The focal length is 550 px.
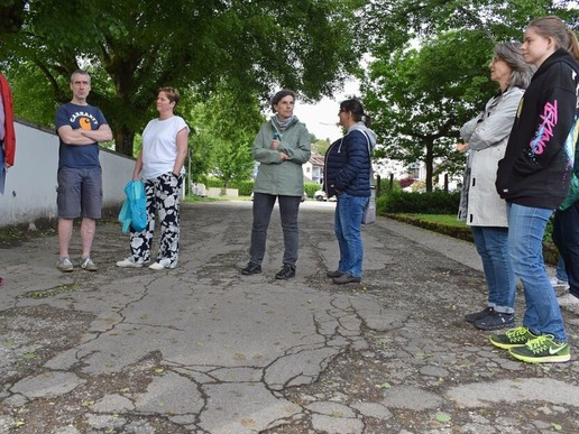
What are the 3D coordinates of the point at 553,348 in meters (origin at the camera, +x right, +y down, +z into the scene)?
(1.52, 0.76, 3.21)

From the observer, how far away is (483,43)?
13.8 m

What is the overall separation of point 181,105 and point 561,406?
2435 cm

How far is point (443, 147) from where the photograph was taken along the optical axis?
24155 mm

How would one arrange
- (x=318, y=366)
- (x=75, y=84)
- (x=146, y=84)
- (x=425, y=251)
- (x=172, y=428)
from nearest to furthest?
(x=172, y=428) → (x=318, y=366) → (x=75, y=84) → (x=425, y=251) → (x=146, y=84)

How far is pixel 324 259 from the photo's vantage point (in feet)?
23.8

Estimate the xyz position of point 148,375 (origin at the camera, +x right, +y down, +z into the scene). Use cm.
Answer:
(-71, 80, 277)

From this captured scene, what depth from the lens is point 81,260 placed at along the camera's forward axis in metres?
6.14

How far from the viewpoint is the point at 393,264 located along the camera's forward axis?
7159 millimetres

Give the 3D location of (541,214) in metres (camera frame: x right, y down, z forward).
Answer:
(1.45, -0.01, 3.22)

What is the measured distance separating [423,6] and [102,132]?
1289 cm

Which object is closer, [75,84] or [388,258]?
[75,84]

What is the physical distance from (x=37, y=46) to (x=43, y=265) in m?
11.3

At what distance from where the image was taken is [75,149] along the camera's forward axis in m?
5.41

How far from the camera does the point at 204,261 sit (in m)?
6.70

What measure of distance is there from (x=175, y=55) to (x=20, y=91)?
24.0 ft

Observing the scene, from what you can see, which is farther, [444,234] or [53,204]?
[444,234]

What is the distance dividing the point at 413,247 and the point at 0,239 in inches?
249

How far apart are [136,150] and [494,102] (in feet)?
165

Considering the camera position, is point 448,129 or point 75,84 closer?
point 75,84

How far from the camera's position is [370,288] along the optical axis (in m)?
5.33

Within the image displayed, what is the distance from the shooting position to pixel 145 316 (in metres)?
3.91

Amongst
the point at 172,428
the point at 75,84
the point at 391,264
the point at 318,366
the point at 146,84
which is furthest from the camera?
the point at 146,84
